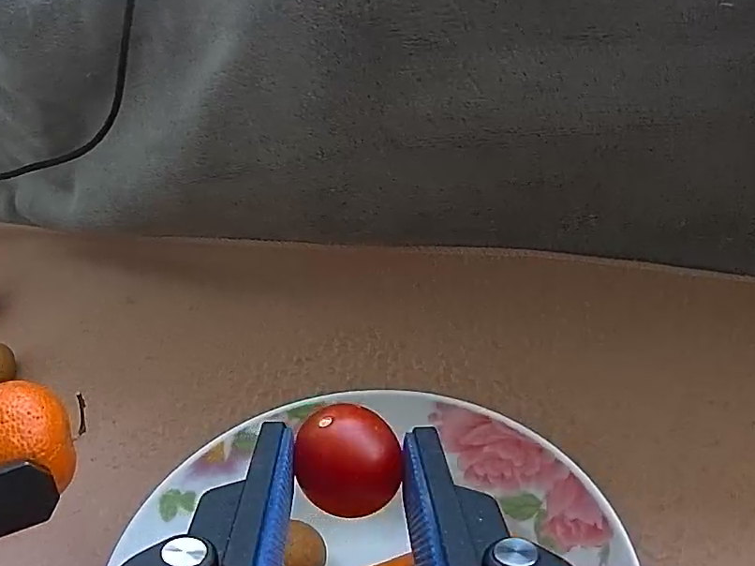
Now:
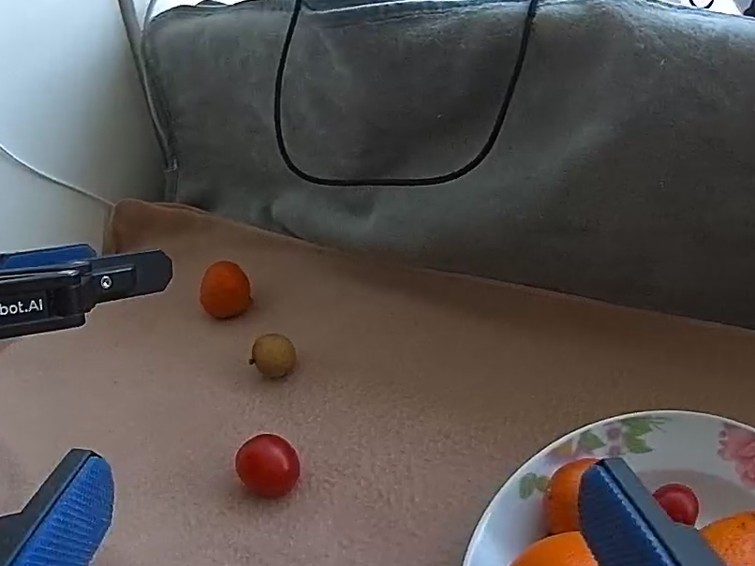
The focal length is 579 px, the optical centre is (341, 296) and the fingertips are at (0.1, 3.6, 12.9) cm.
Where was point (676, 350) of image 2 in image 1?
[411, 290]
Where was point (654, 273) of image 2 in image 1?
[354, 202]
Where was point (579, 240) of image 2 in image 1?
[246, 183]
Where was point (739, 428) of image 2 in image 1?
[456, 408]
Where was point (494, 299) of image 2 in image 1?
[202, 259]
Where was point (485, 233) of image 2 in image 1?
[155, 194]
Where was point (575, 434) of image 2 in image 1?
[254, 420]
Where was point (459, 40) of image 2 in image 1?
out of view
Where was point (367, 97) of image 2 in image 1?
[24, 75]
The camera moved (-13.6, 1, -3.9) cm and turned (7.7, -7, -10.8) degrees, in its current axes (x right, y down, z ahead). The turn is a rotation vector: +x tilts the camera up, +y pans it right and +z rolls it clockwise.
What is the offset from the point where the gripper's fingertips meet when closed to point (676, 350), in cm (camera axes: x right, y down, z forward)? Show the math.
In image 1: (411, 290)
Lens distortion: too large to triangulate
Estimated depth ≈ 29.8 cm
Right of the camera ≈ 19.7 cm
Down from the camera ≈ 3.1 cm
Offset = (right, down, depth) - fingertips = (19.7, 3.1, 29.8) - (0.1, 3.6, 12.9) = (19.6, -0.5, 16.9) cm
Between the fingers? no
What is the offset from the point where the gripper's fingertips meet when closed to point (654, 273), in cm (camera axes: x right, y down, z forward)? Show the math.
In image 1: (354, 202)
Lens distortion: too large to triangulate
Estimated depth ≈ 29.4 cm
Right of the camera ≈ 17.8 cm
Down from the camera ≈ -1.3 cm
Offset = (right, down, depth) - fingertips = (17.8, -1.3, 29.4) - (0.1, 3.6, 12.9) = (17.7, -4.9, 16.5) cm
Between the fingers? no
